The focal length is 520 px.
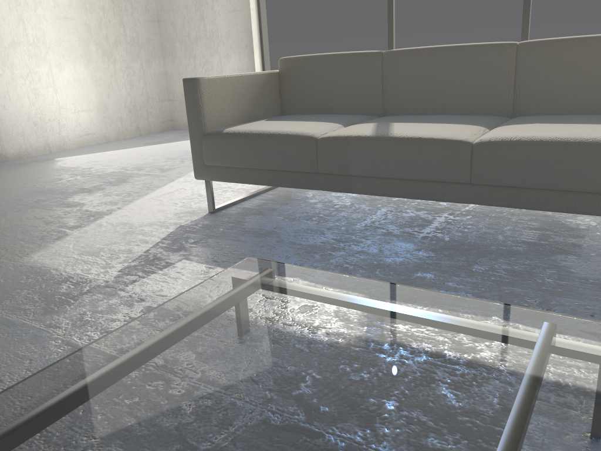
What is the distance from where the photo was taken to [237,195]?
263cm

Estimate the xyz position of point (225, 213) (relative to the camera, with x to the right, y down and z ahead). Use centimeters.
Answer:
(-34, -5, 234)

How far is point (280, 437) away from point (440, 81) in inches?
74.6

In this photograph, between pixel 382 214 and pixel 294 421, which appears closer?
pixel 294 421

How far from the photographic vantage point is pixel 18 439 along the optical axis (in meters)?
0.67

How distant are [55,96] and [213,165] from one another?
294 cm

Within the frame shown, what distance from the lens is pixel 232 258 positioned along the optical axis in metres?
1.79

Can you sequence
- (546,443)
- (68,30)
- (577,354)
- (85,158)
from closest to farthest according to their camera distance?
(546,443) → (577,354) → (85,158) → (68,30)

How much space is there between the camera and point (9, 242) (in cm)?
212

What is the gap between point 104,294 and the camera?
1.56m

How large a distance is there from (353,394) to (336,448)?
0.35 ft

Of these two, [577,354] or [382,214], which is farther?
[382,214]

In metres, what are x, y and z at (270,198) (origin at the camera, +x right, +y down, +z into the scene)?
(-0.14, -0.13, 2.54)

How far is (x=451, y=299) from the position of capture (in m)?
0.98

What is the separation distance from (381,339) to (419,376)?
0.12 meters

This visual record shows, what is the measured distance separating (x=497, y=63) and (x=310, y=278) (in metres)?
1.45

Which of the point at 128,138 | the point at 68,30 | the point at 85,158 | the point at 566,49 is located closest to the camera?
the point at 566,49

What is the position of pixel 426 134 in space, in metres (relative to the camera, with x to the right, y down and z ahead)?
(0.42, -0.30, 1.73)

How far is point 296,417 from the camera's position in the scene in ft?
2.24

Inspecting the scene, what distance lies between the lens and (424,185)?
176 centimetres

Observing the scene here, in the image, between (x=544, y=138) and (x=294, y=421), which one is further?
(x=544, y=138)

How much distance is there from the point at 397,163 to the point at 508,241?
469 millimetres

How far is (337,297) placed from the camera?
1.02 m
